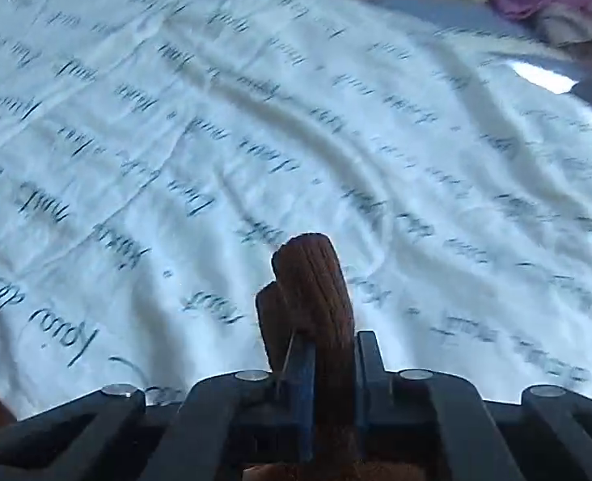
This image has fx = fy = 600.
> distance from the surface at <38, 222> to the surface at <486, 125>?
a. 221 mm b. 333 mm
b
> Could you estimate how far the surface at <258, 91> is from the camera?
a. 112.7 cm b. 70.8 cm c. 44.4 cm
c
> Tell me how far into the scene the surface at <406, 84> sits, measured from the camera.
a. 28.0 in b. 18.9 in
b
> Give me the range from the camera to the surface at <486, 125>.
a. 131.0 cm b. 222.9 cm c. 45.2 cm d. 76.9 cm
c
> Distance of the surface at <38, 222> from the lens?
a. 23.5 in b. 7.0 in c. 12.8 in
c
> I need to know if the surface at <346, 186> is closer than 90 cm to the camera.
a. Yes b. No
a
